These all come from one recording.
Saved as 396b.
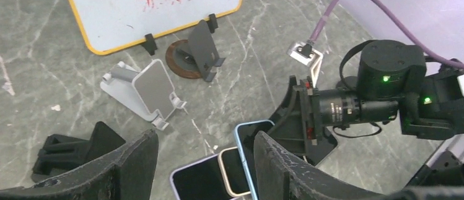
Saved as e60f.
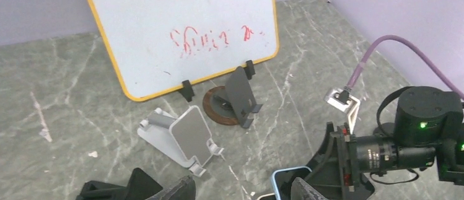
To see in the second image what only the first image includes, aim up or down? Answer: Down.
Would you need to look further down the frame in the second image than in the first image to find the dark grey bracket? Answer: Yes.
